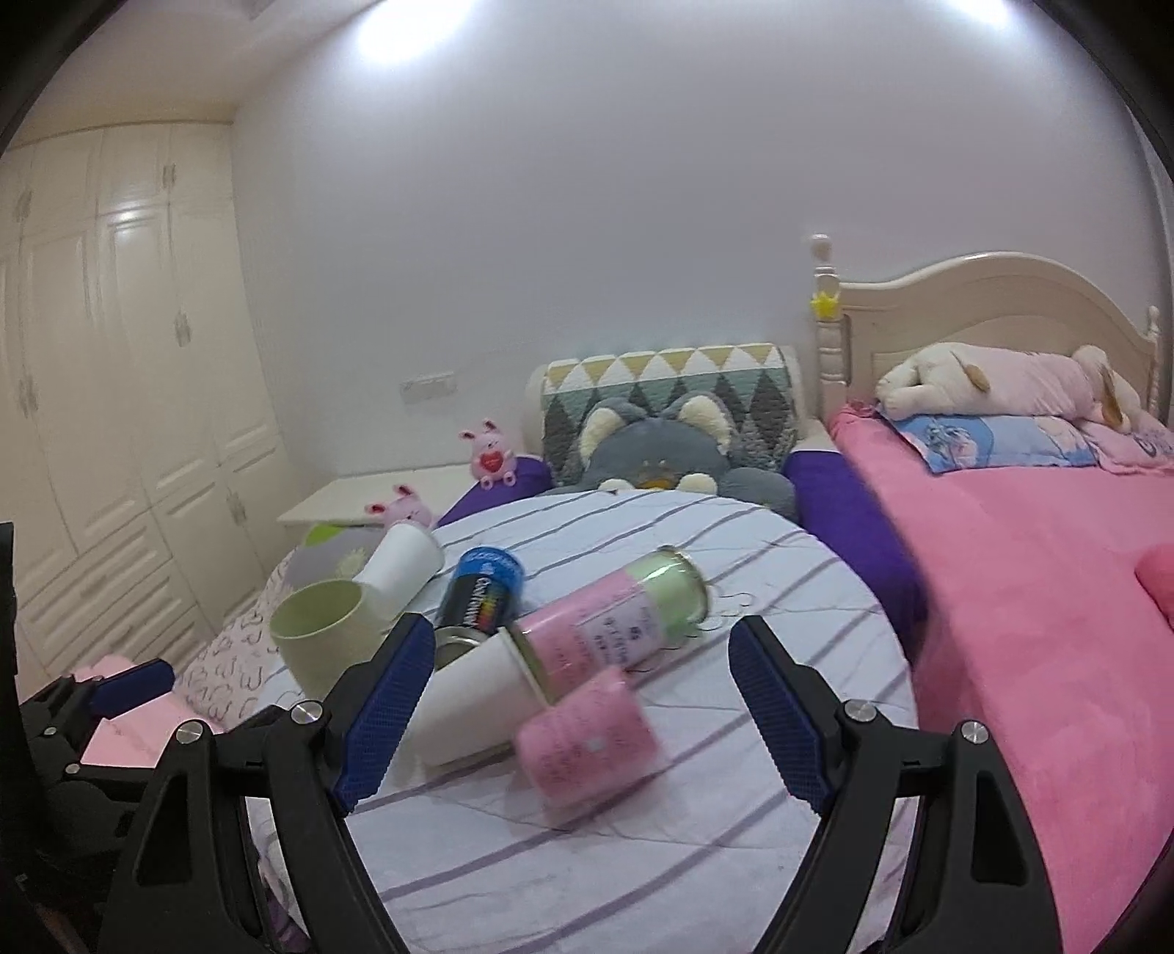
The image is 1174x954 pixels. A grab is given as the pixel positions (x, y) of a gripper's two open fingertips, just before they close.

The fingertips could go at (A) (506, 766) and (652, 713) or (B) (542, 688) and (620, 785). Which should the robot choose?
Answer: A

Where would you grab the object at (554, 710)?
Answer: [[509, 781], [652, 710]]

